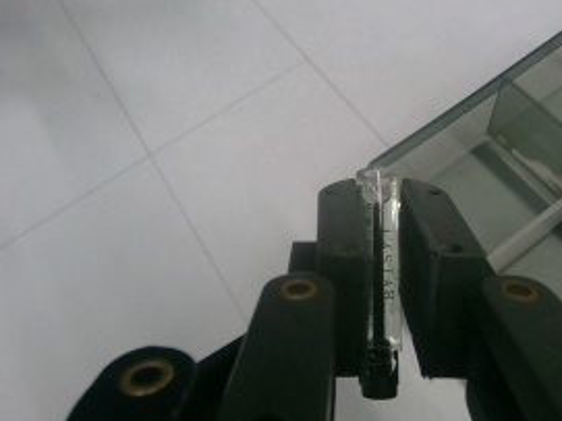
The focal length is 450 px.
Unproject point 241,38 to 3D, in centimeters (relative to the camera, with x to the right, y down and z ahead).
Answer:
(-2.1, -9.4, 24.7)

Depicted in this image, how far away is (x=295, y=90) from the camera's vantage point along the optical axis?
0.736 ft

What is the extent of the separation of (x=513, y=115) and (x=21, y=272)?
0.722ft

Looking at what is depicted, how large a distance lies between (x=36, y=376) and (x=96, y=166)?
0.314 feet

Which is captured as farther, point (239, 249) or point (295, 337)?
point (239, 249)

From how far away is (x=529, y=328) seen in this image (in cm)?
5.7

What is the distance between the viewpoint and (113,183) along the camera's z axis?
8.90 inches

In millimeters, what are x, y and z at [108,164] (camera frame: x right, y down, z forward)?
(-83, -23, 231)

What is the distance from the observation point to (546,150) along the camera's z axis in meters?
0.159

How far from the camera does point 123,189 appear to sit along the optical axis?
8.78 inches

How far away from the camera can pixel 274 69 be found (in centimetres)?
23.3

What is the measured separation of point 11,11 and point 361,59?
226 millimetres

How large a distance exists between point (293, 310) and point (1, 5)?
32.8cm

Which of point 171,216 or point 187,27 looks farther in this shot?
point 187,27

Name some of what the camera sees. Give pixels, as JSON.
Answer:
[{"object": "slim clear tube", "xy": [380, 260]}]

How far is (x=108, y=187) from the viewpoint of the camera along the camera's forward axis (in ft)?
0.740

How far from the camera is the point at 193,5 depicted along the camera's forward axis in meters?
0.266

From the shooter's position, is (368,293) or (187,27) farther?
(187,27)
